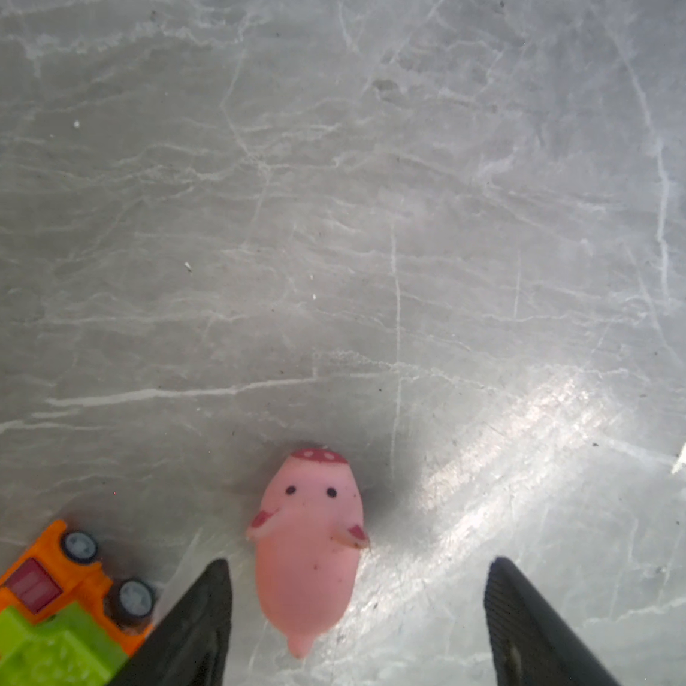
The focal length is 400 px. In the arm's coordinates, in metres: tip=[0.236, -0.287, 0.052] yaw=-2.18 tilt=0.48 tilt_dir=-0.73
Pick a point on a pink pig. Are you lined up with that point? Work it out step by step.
Pink pig: pixel (308, 547)
Going straight down, the gripper lands at: (355, 554)
Error right in the image ≈ -0.013 m
Error up in the image ≈ 0.002 m
Image right, in the arm's axes = (cos(yaw), sin(yaw)) = (cos(-2.18), sin(-2.18)) = (-0.572, -0.820)
Image up, in the arm's axes = (-sin(yaw), cos(yaw)) = (0.820, -0.572)
Move = error right × image right + error up × image up = -0.013 × (-0.572, -0.820) + 0.002 × (0.820, -0.572) = (0.009, 0.010) m
Target = tip + move = (0.236, -0.287) + (0.009, 0.010) = (0.245, -0.277) m
Distance to move = √(0.009² + 0.010²) = 0.013 m
Lined up (within 0.02 m)? 0.013 < 0.02, so yes
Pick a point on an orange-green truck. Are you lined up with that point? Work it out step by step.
Orange-green truck: pixel (44, 628)
Going straight down, the gripper lands at: (355, 554)
Error right in the image ≈ -0.077 m
Error up in the image ≈ -0.014 m
Image right, in the arm's axes = (cos(yaw), sin(yaw)) = (cos(-2.18), sin(-2.18)) = (-0.572, -0.820)
Image up, in the arm's axes = (-sin(yaw), cos(yaw)) = (0.820, -0.572)
Move = error right × image right + error up × image up = -0.077 × (-0.572, -0.820) + (-0.014) × (0.820, -0.572) = (0.033, 0.071) m
Target = tip + move = (0.236, -0.287) + (0.033, 0.071) = (0.269, -0.216) m
Distance to move = √(0.033² + 0.071²) = 0.078 m
Lined up (within 0.02 m)? 0.078 ≥ 0.02, so no
